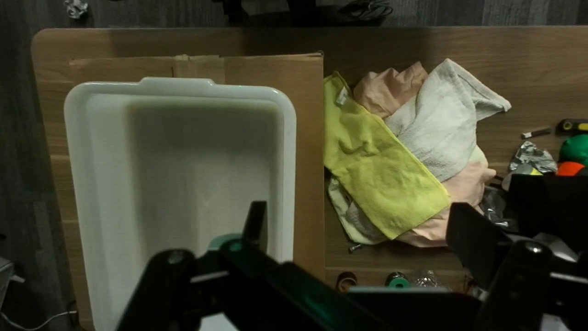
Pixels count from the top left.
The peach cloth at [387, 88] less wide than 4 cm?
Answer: No.
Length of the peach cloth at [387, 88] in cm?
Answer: About 14.0 cm.
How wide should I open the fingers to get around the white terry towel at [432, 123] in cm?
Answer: About 20.4 cm.
